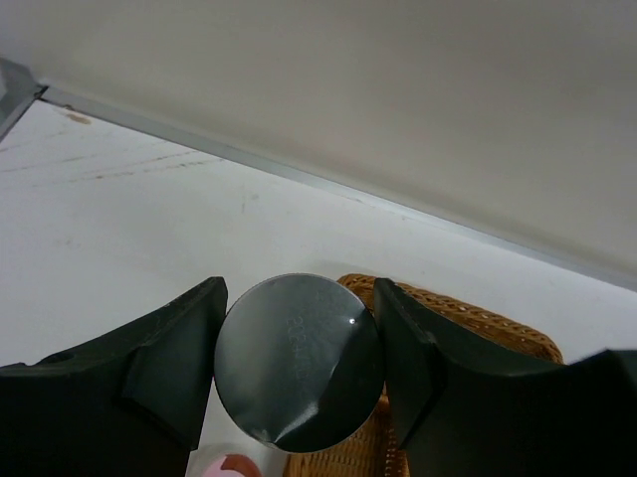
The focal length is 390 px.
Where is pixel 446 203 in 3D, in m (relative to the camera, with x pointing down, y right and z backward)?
(-0.060, 0.197, -0.564)

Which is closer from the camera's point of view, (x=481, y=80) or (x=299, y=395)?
(x=299, y=395)

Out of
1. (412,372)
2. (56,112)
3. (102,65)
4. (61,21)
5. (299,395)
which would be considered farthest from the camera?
(56,112)

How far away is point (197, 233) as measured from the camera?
0.466 meters

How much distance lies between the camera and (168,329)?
94mm

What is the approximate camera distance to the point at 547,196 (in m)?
0.508

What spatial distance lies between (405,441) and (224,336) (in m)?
0.063

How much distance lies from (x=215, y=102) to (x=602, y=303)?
641 mm

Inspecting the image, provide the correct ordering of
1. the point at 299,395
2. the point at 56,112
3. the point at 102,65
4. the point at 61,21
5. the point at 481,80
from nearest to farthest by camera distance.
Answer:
the point at 299,395
the point at 481,80
the point at 61,21
the point at 102,65
the point at 56,112

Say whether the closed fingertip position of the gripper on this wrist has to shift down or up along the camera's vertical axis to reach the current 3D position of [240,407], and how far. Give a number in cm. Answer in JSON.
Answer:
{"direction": "down", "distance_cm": 3.4}

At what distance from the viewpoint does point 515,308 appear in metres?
0.544

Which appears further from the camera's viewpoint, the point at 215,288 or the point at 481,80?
the point at 481,80

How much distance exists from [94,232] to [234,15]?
0.275 meters

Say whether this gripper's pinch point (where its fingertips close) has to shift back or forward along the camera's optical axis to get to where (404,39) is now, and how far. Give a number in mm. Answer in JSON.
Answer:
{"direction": "forward", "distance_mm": 213}

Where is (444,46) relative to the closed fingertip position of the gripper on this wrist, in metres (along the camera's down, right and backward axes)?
(-0.202, 0.129, -0.210)

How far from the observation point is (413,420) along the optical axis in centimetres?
9.2

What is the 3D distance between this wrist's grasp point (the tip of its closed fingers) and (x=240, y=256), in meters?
0.328

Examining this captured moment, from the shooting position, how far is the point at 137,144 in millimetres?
500

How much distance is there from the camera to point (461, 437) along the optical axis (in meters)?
0.065

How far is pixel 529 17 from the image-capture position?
0.325 metres

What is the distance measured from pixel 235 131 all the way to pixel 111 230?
0.199m

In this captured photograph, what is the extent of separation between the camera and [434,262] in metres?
0.541

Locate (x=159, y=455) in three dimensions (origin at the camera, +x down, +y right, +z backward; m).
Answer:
(0.049, -0.035, -0.088)

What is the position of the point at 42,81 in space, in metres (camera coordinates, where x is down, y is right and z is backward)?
(-0.211, -0.350, -0.500)

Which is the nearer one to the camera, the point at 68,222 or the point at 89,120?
the point at 68,222

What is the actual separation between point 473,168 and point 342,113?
18.2 cm

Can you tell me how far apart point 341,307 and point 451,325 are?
0.043 m
